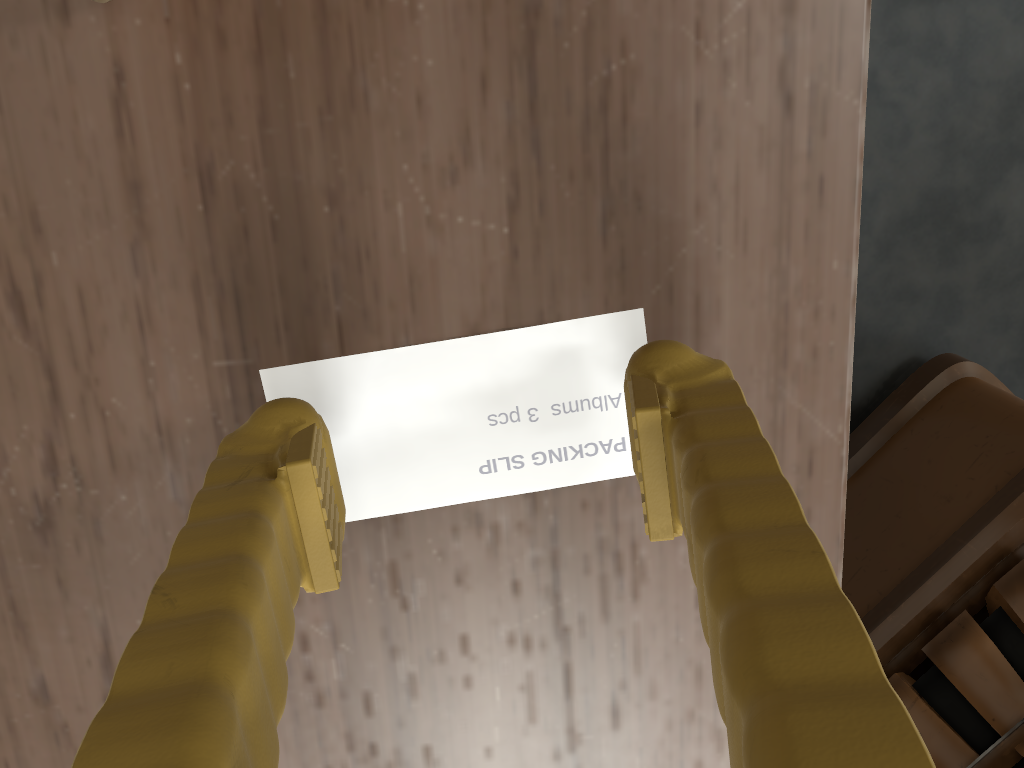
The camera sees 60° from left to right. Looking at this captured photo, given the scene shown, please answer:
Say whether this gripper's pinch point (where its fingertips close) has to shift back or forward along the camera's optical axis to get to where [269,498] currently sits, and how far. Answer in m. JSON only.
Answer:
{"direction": "back", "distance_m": 0.048}

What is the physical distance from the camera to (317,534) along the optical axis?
199 mm

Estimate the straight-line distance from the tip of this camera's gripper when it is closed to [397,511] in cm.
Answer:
4.7

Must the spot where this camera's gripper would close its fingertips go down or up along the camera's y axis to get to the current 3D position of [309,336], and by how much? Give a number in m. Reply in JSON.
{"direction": "up", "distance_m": 0.030}

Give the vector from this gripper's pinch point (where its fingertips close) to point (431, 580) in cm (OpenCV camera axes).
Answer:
(-1.7, 4.3, 3.9)

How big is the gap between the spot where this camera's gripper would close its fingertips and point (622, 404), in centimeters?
4.9

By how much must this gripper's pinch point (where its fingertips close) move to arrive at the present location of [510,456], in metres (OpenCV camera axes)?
(0.007, 0.004, 0.029)

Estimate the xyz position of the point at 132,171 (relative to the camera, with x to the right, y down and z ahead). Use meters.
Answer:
(-0.100, -0.056, 0.235)

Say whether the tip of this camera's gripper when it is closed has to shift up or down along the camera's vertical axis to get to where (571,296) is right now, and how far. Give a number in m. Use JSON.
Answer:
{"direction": "up", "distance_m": 0.042}

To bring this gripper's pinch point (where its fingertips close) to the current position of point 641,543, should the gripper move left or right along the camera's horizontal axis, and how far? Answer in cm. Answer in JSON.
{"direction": "right", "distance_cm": 4.7}

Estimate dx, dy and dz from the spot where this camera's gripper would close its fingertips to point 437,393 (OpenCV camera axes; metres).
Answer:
(-0.014, -0.014, 0.022)

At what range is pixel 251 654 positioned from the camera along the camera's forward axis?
133 mm

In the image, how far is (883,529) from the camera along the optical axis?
95.6cm

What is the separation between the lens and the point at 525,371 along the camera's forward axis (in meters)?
0.255

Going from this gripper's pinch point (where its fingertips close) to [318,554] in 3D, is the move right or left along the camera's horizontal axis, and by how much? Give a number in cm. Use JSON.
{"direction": "left", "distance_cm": 3.6}

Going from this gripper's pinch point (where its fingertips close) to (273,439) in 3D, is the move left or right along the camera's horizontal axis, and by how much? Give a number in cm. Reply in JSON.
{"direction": "left", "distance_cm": 5.0}

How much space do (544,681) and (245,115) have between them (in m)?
0.191

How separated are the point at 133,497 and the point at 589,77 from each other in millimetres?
176

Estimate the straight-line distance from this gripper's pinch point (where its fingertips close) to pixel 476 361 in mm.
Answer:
31

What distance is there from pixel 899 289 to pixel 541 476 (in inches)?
38.30
